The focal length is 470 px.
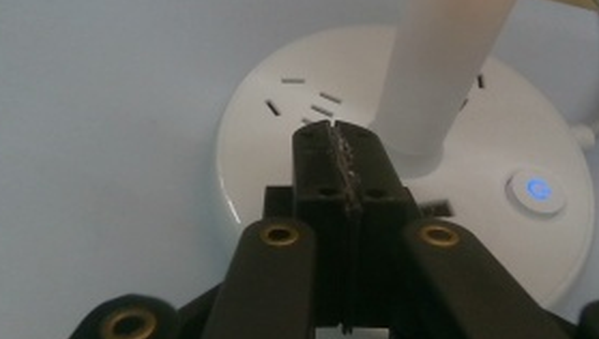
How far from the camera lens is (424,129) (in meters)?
0.127

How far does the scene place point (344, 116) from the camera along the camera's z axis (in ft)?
0.497

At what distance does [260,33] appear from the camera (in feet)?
0.703

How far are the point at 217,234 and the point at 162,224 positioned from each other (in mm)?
20

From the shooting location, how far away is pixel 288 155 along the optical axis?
0.468 ft

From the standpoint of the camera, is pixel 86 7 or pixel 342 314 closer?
pixel 342 314

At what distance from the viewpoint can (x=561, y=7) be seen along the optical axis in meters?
0.239

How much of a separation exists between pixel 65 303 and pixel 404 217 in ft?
0.378

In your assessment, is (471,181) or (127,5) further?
(127,5)

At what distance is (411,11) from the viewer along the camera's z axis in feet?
0.335

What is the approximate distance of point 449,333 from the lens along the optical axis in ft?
0.189

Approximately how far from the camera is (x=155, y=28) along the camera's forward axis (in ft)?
0.694

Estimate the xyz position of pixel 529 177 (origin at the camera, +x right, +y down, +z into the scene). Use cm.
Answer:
(6.9, 0.2, 14.2)

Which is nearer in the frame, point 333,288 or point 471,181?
point 333,288

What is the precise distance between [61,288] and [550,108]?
6.72 inches

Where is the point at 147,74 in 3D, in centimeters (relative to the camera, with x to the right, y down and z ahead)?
(-6.6, -4.1, 19.6)

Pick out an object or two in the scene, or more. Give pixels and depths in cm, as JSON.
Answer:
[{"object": "blue light", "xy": [537, 192], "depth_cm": 13.9}]
